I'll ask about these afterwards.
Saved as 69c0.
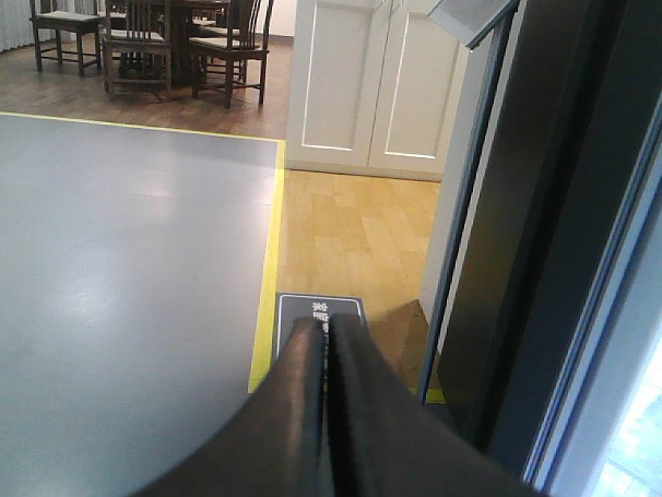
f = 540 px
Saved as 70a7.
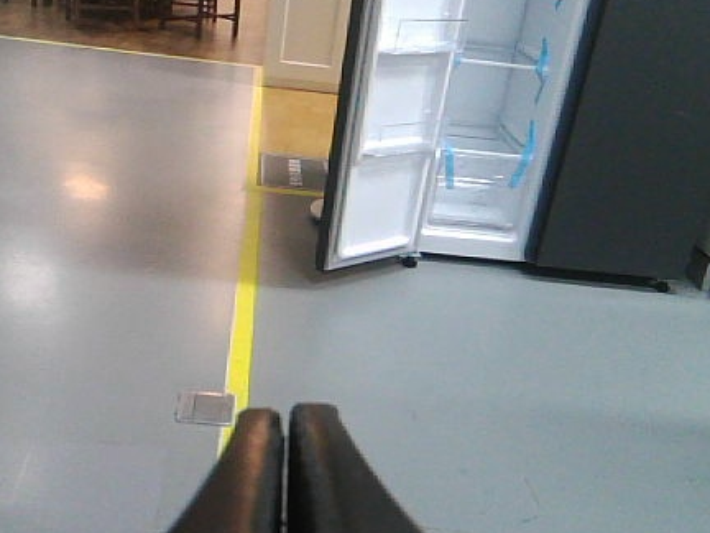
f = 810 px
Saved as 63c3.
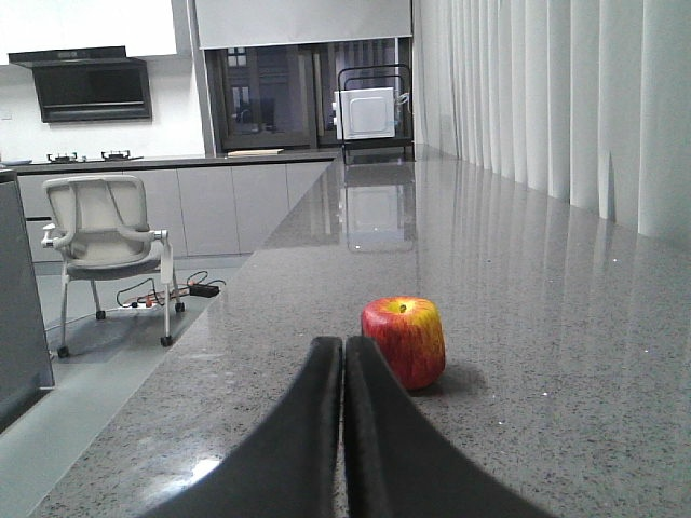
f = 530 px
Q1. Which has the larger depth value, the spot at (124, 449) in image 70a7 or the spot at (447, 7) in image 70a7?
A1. the spot at (447, 7) in image 70a7

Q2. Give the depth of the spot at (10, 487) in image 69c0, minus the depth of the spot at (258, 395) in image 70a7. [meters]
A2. -0.6 m

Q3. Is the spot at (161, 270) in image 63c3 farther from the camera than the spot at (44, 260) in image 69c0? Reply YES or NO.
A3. YES

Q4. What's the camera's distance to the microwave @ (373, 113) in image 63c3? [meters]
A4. 2.7 m

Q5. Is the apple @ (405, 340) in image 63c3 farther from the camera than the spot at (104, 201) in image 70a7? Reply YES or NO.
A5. NO

